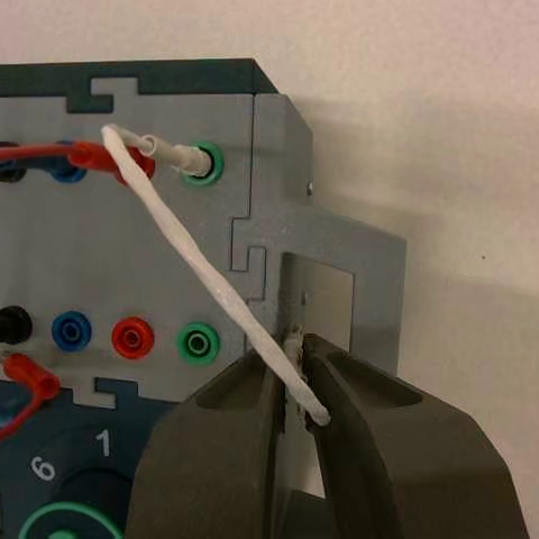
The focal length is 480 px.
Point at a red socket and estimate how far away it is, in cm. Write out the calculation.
Position in the image: (133, 339)
Edges: (111, 338), (154, 338)
Size in pixels = 154 − 111 = 43 px
Actual size ≈ 1.4 cm
Depth = focal length × actual size / size in pixels = 480 × 1.4 / 43 = 15.6 cm
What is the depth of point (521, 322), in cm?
21.3
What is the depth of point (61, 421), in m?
0.169
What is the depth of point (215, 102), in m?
0.143
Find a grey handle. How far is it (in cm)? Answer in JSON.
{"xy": [378, 270], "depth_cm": 13.9}
